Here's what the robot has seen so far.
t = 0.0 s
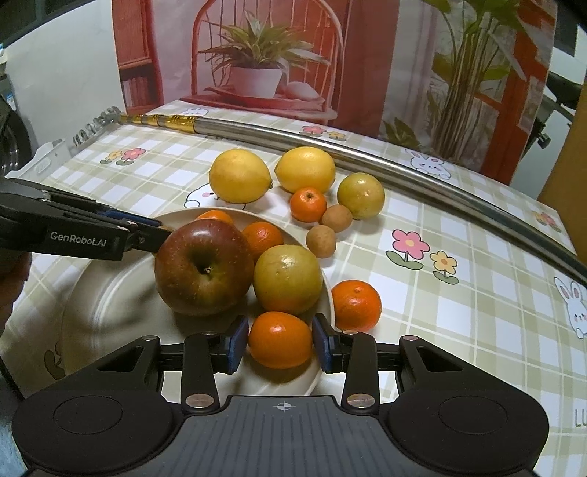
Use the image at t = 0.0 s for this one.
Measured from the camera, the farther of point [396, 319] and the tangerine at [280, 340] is point [396, 319].
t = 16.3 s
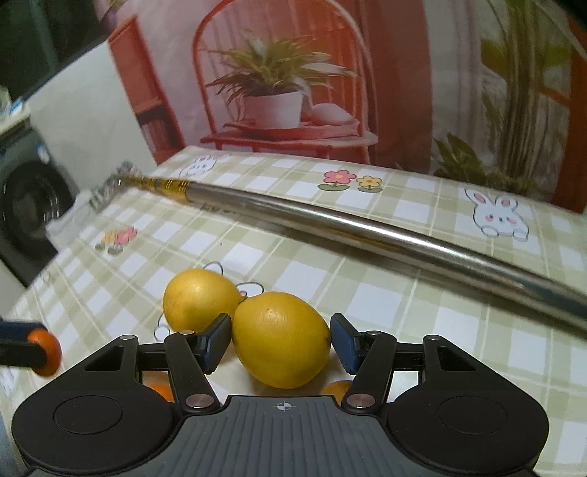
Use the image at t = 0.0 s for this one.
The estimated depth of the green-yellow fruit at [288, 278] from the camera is 6.6 inches.
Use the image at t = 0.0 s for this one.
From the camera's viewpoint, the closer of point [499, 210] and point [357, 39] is point [499, 210].
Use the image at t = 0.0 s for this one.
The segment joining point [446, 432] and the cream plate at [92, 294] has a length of 9.6 inches.
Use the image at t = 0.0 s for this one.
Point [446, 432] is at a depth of 1.6 inches.
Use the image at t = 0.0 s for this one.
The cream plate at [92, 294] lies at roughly 7.4 inches from the camera.
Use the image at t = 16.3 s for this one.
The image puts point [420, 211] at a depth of 10.6 inches.
